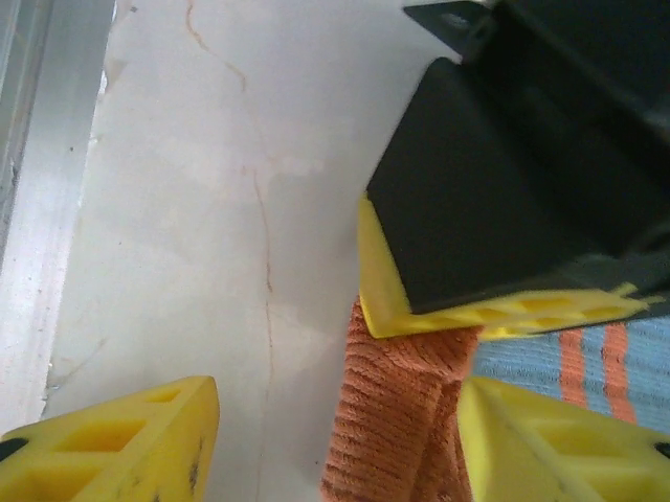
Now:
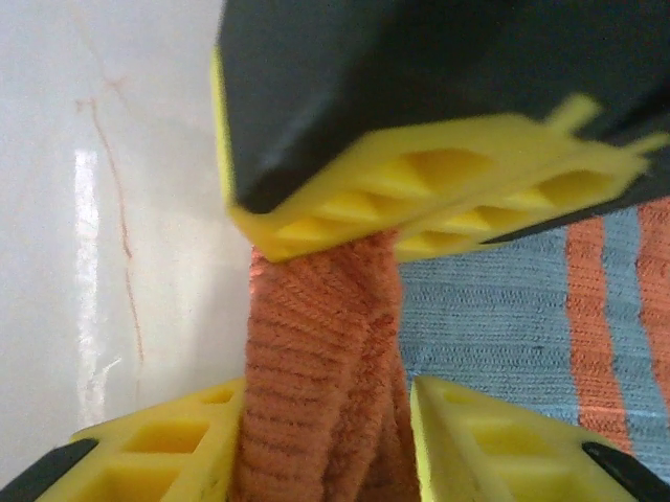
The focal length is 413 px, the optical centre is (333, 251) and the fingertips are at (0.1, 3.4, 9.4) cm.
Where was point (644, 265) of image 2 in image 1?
[606, 353]
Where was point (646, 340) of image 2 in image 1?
[609, 408]
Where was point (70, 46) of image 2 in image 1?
[242, 126]
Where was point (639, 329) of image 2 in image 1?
[604, 399]
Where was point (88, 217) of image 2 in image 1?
[243, 255]
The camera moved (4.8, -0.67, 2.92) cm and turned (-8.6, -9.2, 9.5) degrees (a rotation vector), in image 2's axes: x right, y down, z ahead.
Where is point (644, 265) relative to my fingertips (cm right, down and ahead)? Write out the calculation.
In image 1: (606, 353)
Lens distortion: small
Without the rotation = (606, 353) rotated by (8.6, 9.2, -9.5) degrees = (717, 241)
Shift in x = 717 − 644 = 73 px
Pixels from centre = 717 − 333 = 384 px
Depth = (focal length × move right − pixels from centre × move ahead) / shift = (413 × 4.8 − 384 × 2.92) / 73 = (1982.4 − 1121.28) / 73 = 861.12 / 73 = 11.8 cm
Right of the camera = (x − centre x) × depth / focal length = (644 − 333) × 11.8 / 413 = 8.9 cm
Down from the camera = (y − centre y) × depth / focal length = (265 − 251) × 11.8 / 413 = 0.4 cm
Offset = (right, down, depth) − fingertips = (8.9, 0.4, 11.8) − (0.1, 3.4, 9.4) = (8.8, -3.0, 2.4) cm
If I closed now, would that point be between the fingertips? no
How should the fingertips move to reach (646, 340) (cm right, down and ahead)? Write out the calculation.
In image 1: (609, 408)
Lens distortion: small
Without the rotation = (609, 408) rotated by (8.6, 9.2, -9.5) degrees = (724, 300)
Shift in x = 724 − 646 = 78 px
Pixels from centre = 724 − 333 = 391 px
Depth = (focal length × move right − pixels from centre × move ahead) / shift = (413 × 4.8 − 391 × 2.92) / 78 = (1982.4 − 1141.72) / 78 = 840.68 / 78 = 10.8 cm
Right of the camera = (x − centre x) × depth / focal length = (646 − 333) × 10.8 / 413 = 8.2 cm
Down from the camera = (y − centre y) × depth / focal length = (340 − 251) × 10.8 / 413 = 2.3 cm
Offset = (right, down, depth) − fingertips = (8.2, 2.3, 10.8) − (0.1, 3.4, 9.4) = (8.1, -1.1, 1.4) cm
If I closed now, would that point be between the fingertips? no
